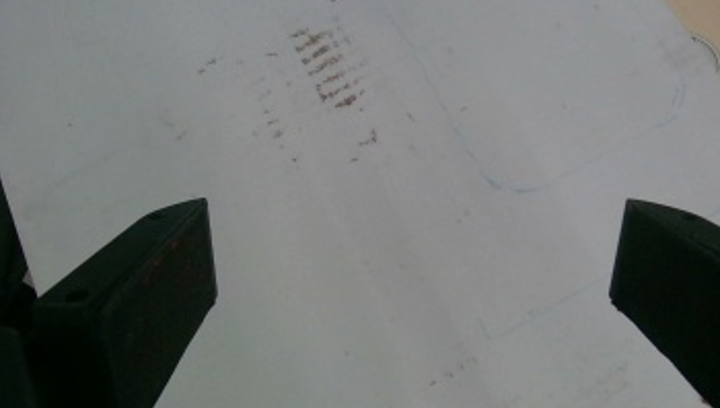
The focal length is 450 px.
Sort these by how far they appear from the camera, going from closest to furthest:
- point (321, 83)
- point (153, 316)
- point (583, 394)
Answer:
point (153, 316)
point (583, 394)
point (321, 83)

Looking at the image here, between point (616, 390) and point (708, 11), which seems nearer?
point (616, 390)

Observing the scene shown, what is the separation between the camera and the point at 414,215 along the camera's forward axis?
30.6cm

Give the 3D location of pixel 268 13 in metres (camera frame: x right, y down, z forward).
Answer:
(-0.070, -0.145, 0.337)

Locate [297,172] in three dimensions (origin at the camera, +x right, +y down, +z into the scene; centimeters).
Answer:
(-4.3, -2.2, 31.2)

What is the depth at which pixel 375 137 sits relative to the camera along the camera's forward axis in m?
0.317

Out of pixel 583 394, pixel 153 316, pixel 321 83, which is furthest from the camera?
pixel 321 83

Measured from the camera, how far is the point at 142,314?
6.7cm

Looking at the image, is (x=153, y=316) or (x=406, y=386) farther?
(x=406, y=386)

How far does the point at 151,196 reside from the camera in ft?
1.009

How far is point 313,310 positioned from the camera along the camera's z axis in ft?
0.960

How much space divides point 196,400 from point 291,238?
4.53 inches

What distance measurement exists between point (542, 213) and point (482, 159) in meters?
0.055

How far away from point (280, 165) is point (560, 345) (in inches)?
8.69

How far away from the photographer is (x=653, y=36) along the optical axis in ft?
1.104

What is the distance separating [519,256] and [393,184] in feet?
0.321

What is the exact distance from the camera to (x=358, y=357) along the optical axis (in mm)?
286

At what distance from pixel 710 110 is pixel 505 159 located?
6.46 inches

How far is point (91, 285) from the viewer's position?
0.062m

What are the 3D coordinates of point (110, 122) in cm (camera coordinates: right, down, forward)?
(-17.7, -5.8, 31.9)

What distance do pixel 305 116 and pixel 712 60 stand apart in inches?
12.61

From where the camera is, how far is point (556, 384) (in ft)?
0.930

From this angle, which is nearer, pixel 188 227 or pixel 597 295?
pixel 188 227
